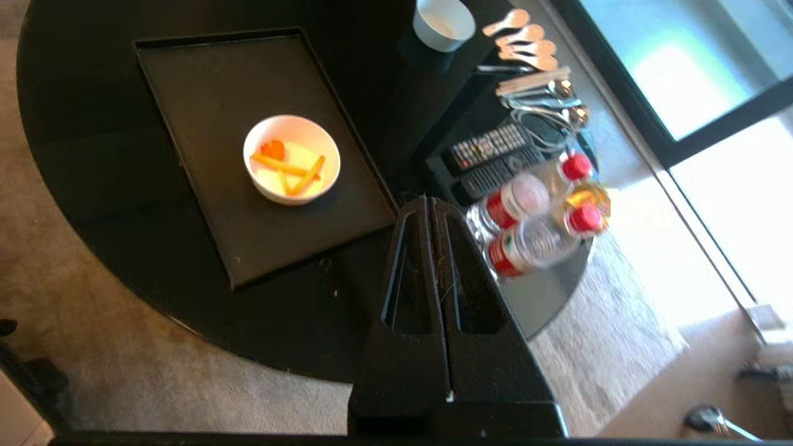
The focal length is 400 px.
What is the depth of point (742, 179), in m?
1.545
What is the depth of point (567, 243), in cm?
48.0
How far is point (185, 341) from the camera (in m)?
0.799
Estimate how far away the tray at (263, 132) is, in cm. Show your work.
Actual size ≈ 24.6 cm
Opposite edges: (183, 166), (340, 101)
Apparent size = √((340 - 183)² + (166 - 101)²) = 170 px
Depth = focal length × actual size / apparent size = 400 × 24.6 / 170 = 57.9 cm
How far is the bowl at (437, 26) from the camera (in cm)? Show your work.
Actual size ≈ 12.5 cm
Opposite edges: (413, 26), (475, 26)
Apparent size = 475 - 413 = 62 px
Depth = focal length × actual size / apparent size = 400 × 12.5 / 62 = 80.6 cm
